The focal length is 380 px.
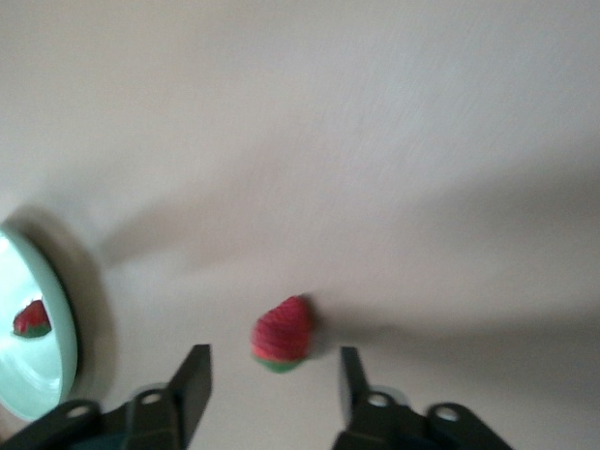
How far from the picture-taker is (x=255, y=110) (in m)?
0.198

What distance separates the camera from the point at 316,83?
0.588ft

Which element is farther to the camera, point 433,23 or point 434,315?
point 434,315

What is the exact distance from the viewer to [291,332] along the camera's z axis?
0.175m

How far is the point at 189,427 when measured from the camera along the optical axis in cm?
12.7

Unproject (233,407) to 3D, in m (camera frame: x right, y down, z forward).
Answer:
(-0.045, 0.123, 0.250)

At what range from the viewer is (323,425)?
0.215m

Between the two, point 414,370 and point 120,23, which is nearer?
point 414,370

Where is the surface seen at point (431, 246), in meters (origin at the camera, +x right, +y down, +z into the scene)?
(0.059, 0.010, 0.167)

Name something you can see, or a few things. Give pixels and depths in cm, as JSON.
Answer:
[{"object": "plate", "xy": [18, 374], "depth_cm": 38.1}]

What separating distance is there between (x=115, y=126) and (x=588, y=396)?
0.298 m

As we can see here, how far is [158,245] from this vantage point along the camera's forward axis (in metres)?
0.257

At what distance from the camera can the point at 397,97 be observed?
162 millimetres

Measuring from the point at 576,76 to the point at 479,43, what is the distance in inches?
1.41

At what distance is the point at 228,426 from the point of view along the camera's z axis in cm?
25.6

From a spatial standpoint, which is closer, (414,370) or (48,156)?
(414,370)

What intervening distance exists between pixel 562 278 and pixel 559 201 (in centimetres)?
3.0
